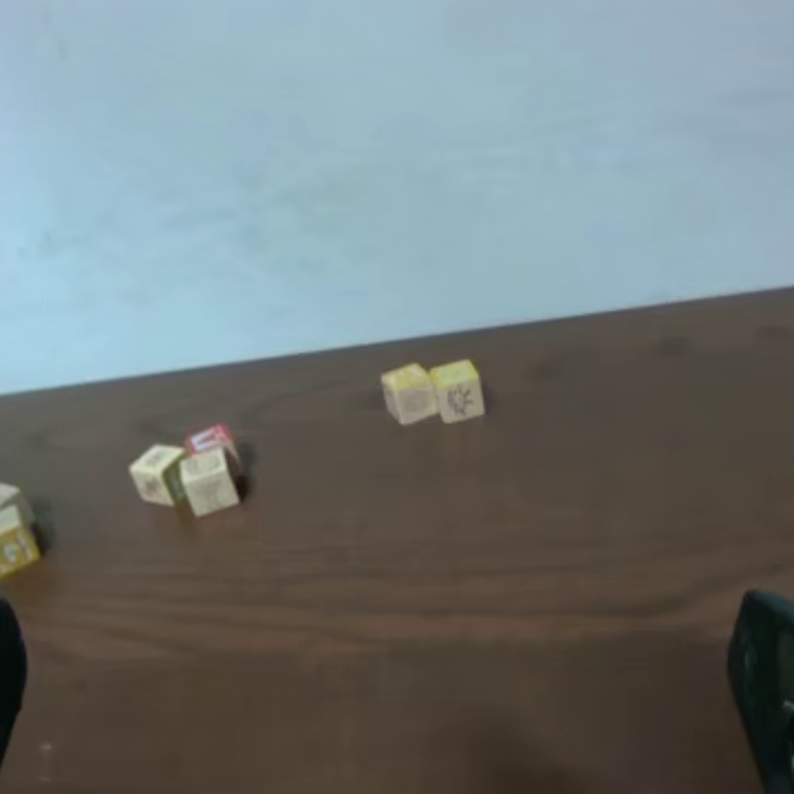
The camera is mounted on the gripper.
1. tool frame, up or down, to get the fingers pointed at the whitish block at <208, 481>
down
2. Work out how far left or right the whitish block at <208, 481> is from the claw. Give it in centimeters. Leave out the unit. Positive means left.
10.0
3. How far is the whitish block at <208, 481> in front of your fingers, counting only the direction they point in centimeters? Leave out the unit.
31.8
